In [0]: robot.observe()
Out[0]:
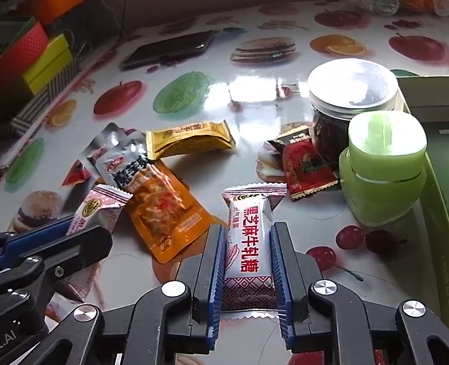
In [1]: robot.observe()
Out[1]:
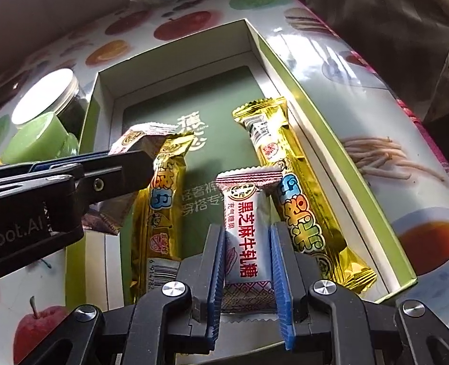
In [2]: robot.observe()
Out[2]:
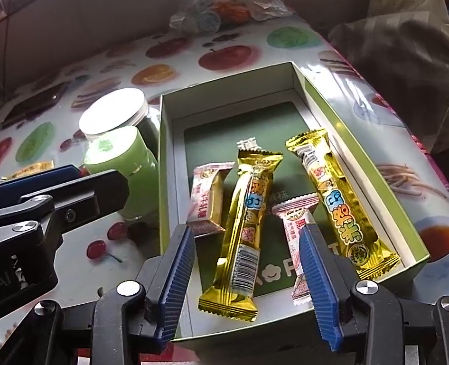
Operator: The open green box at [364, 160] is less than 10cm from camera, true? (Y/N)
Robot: N
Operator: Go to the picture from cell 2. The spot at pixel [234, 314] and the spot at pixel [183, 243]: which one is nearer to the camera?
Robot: spot at pixel [183, 243]
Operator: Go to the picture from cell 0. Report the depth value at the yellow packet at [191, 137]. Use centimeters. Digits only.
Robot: 25.6
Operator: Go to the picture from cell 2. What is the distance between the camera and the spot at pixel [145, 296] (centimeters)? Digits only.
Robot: 8.1
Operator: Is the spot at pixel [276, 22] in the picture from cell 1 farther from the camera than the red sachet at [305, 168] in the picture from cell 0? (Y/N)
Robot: Y
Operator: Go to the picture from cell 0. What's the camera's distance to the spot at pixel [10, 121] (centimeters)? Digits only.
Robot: 43.4
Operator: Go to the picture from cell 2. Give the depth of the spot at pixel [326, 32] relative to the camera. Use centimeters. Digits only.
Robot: 61.6
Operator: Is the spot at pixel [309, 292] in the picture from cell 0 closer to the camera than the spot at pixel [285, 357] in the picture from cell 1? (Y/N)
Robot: Y
